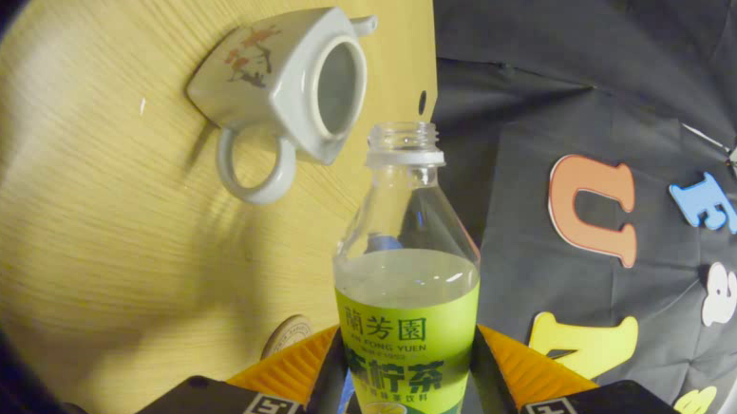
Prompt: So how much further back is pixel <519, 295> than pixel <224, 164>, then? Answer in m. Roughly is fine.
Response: 0.45

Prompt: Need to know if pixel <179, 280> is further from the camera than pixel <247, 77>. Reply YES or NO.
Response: YES

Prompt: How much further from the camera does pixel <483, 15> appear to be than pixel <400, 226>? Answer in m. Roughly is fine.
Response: 0.57

